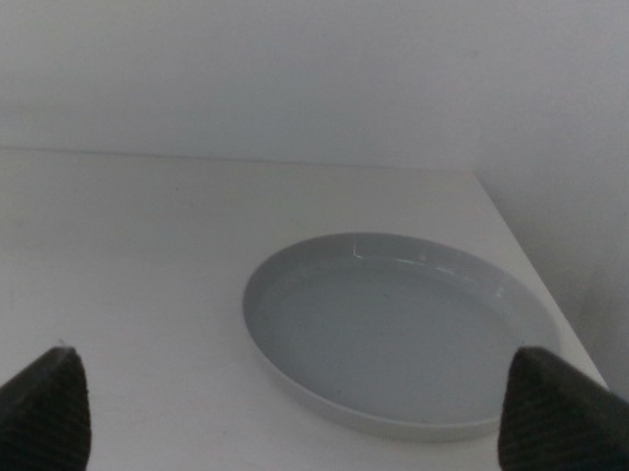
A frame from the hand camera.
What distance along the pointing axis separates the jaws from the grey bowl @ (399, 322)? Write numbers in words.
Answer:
eleven inches
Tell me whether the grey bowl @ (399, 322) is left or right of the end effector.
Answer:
right
